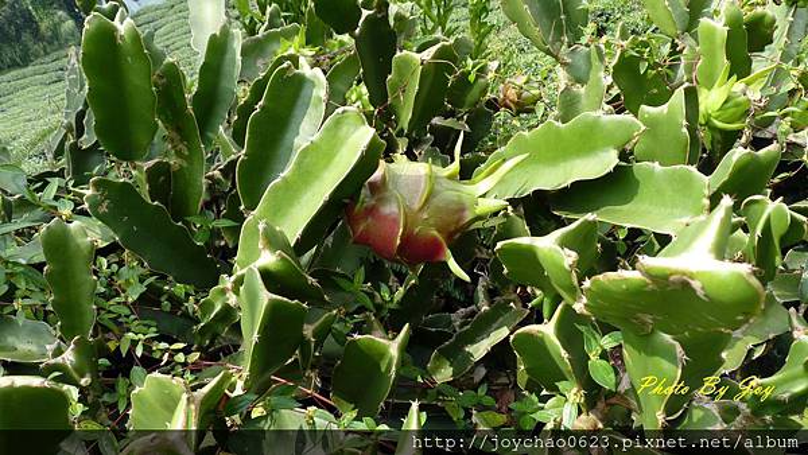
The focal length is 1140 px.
How distant is the point at <264, 350> from the fleshy green leaf at <676, 295> (centimetres)? Round it. Spell it out. thirty-three centimetres
i need the depth for the pink dragon fruit
I need it in centimetres. Round it. Spell it out. one hundred three centimetres
Do you think the fleshy green leaf at <676, 295> or the point at <551, 166> is closer to the camera? the fleshy green leaf at <676, 295>
I'm trying to figure out if the point at <264, 350> or the point at <216, 61> is closer to the camera. Which? the point at <264, 350>
